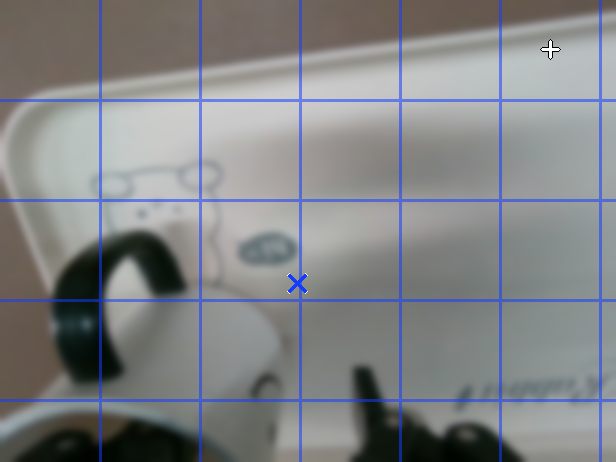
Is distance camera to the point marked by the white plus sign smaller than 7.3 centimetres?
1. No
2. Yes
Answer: 1. No
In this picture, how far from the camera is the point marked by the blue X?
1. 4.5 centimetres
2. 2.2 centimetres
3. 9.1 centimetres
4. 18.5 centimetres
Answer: 4. 18.5 centimetres
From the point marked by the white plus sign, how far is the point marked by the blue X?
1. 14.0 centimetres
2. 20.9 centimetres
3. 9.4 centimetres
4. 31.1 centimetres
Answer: 1. 14.0 centimetres
